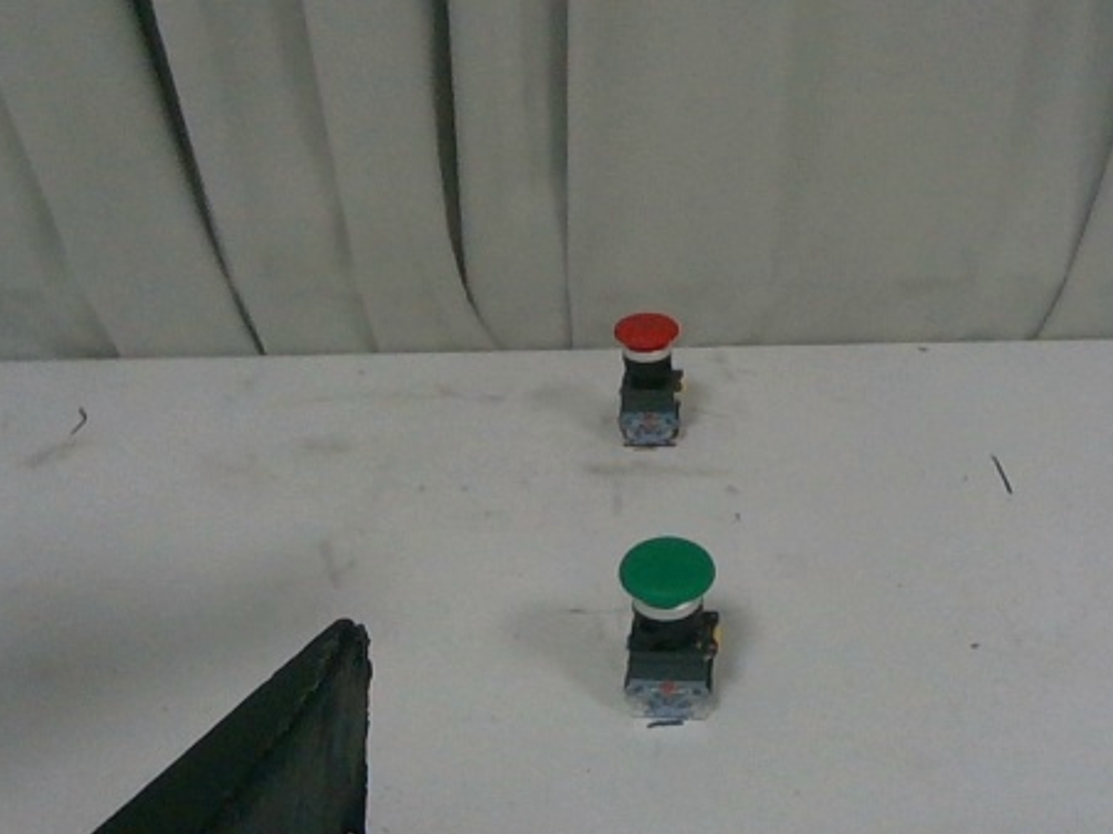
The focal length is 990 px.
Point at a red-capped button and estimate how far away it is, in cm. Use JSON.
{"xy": [640, 331], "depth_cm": 57.9}
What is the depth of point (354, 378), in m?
0.700
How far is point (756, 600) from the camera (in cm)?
48.8
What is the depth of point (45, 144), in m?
0.622
